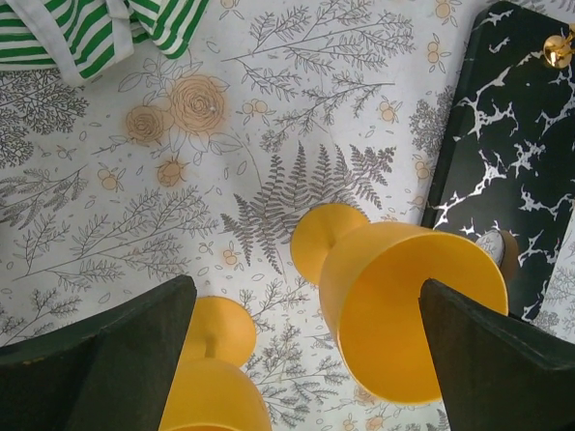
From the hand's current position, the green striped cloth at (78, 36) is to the left.
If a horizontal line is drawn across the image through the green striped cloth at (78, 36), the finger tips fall below it.
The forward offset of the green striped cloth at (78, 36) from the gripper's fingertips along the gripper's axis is 175 mm.
